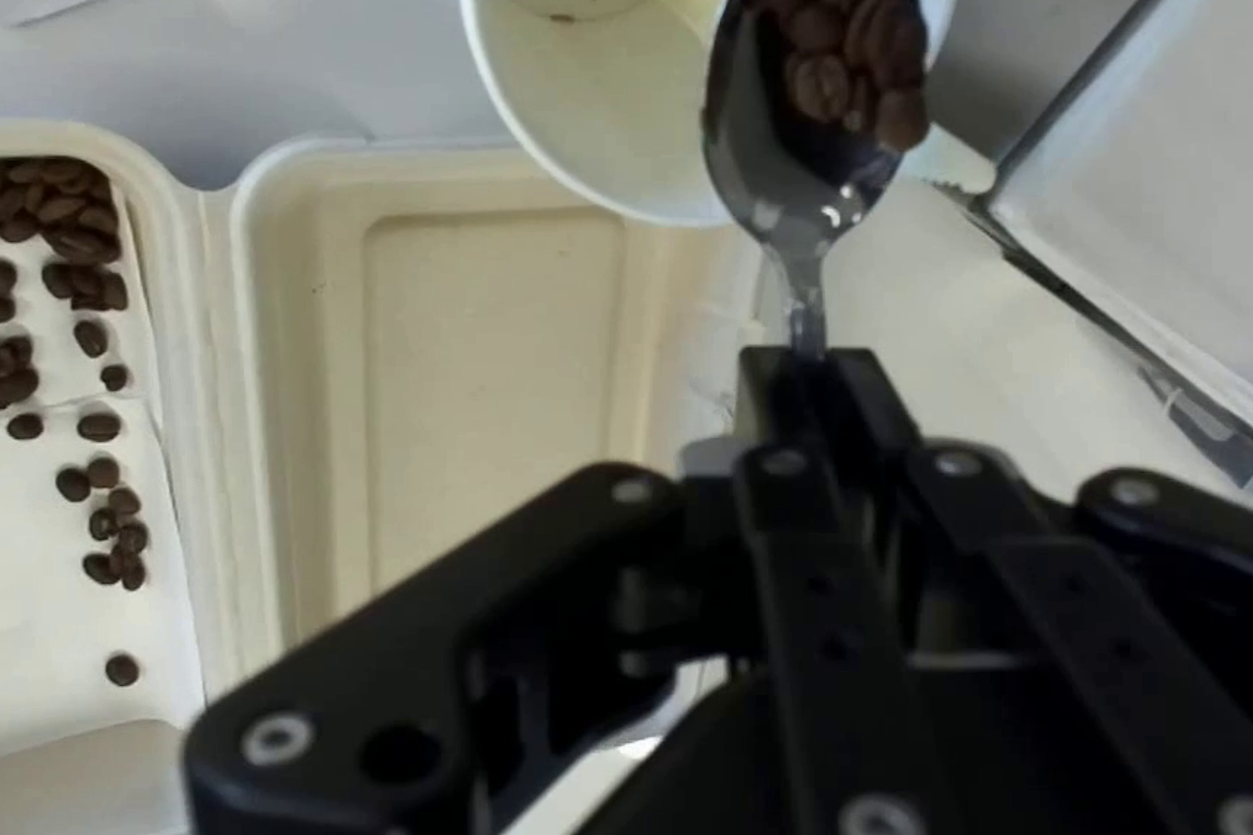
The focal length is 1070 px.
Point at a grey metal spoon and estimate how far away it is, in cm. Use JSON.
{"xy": [815, 117], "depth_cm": 16.1}
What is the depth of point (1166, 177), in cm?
21.4
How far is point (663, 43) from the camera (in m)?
0.243
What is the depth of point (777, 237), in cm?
16.6
